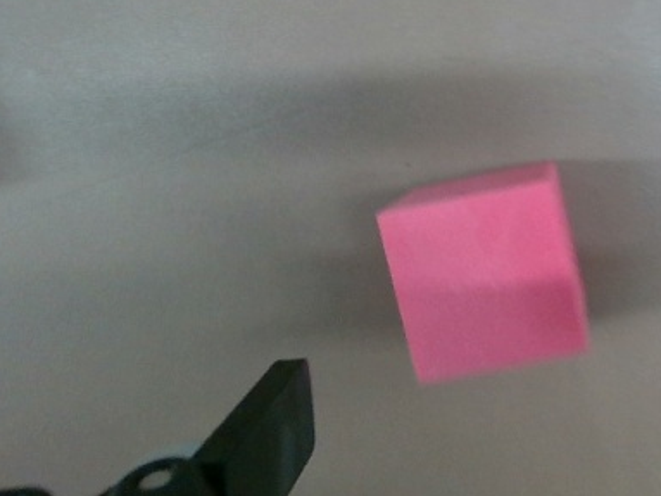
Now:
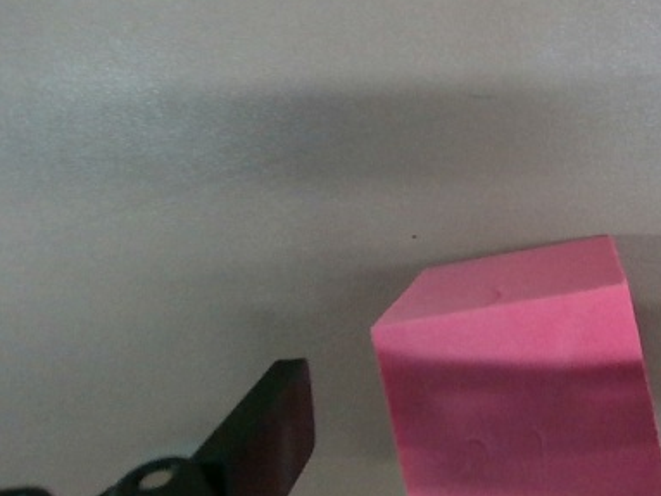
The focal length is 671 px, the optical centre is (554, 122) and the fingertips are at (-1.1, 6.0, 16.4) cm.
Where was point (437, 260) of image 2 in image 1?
[424, 181]
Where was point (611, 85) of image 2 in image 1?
[551, 48]
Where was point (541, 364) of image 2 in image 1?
[495, 237]
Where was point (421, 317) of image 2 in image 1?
[410, 208]
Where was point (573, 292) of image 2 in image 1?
[514, 188]
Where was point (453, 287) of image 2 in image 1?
[432, 193]
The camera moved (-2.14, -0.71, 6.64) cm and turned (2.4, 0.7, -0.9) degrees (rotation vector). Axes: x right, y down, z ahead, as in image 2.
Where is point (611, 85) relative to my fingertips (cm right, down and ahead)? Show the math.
In image 1: (551, 48)
Lens distortion: small
Corrected for the turn = (551, 48) rotated by (-2.4, -0.7, 0.9) degrees = (544, 76)
Disparity in x = 544 - 611 = -67 px
Pixels from centre = 544 - 554 = -10 px
Depth = (focal length · move right - pixels from centre · move ahead) / disparity = (671 · (-2.14) - (-10) · 6.64) / (-67) = (-1435.94 - (-66.4)) / (-67) = -1369.54 / (-67) = 20.4 cm
Right of the camera = (x - centre x) · depth / focal length = (611 - 554) · 20.4 / 671 = 1.7 cm
Down from the camera = (y - centre y) · depth / focal length = (85 - 122) · 20.4 / 671 = -1.1 cm
From the fingertips = (right, down, depth) - fingertips = (1.7, -1.1, 20.4) - (-1.1, 6.0, 16.4) = (2.8, -7.1, 4.0) cm
If I closed now, would that point be between the fingertips? no
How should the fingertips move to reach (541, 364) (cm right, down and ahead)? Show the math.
In image 1: (495, 237)
Lens distortion: small
Corrected for the turn = (495, 237) rotated by (-2.4, -0.7, 0.9) degrees = (484, 265)
Disparity in y = 265 - 364 = -99 px
Pixels from centre = 265 - 122 = 143 px
Depth = (focal length · move down - pixels from centre · move ahead) / disparity = (671 · (-0.71) - 143 · 6.64) / (-99) = (-476.41 - 949.52) / (-99) = -1425.93 / (-99) = 14.4 cm
Right of the camera = (x - centre x) · depth / focal length = (541 - 554) · 14.4 / 671 = -0.3 cm
Down from the camera = (y - centre y) · depth / focal length = (364 - 122) · 14.4 / 671 = 5.2 cm
From the fingertips = (right, down, depth) - fingertips = (-0.3, 5.2, 14.4) - (-1.1, 6.0, 16.4) = (0.8, -0.8, -2.0) cm
If I closed now, would that point be between the fingertips? yes
